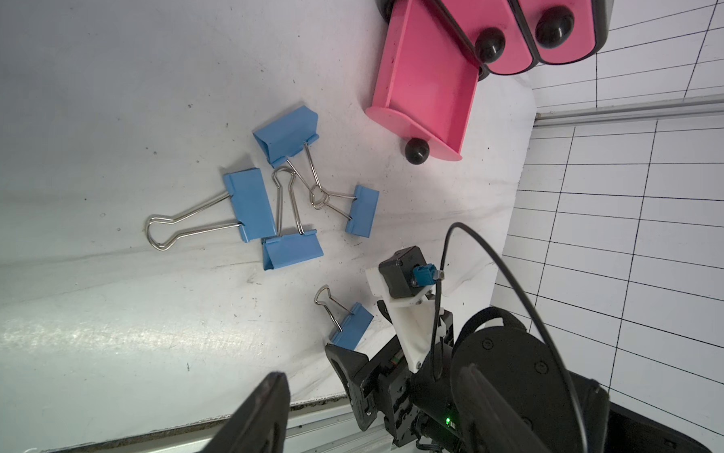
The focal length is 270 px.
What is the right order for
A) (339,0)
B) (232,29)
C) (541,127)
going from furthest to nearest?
(541,127), (339,0), (232,29)

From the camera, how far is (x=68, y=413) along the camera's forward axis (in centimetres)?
16.1

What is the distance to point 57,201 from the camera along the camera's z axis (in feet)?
0.477

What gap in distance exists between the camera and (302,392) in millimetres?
295

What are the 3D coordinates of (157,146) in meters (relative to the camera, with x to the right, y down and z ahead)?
(-0.130, -0.047, 0.173)

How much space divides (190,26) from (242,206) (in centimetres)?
11.3

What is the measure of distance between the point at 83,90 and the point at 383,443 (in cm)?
52.0

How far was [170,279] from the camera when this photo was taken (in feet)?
0.619

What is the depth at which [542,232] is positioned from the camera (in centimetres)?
77.6

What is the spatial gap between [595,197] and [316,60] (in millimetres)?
806

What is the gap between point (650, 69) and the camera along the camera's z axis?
1.988 feet

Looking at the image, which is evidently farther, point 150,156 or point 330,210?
point 330,210

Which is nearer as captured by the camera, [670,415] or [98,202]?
[98,202]

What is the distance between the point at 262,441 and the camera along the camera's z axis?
0.075m

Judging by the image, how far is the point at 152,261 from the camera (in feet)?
0.591

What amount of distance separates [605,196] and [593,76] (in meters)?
0.284

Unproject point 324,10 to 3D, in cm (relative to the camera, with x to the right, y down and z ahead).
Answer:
(-3.4, -18.2, 24.5)

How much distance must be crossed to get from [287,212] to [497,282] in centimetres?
76.7

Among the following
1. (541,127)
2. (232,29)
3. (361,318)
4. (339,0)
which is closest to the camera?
(232,29)

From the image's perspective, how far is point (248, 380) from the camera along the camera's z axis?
24.5 centimetres

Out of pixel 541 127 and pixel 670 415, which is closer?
pixel 670 415

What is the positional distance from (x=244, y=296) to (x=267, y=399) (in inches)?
6.59

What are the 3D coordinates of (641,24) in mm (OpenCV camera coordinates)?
(555, -375, 536)
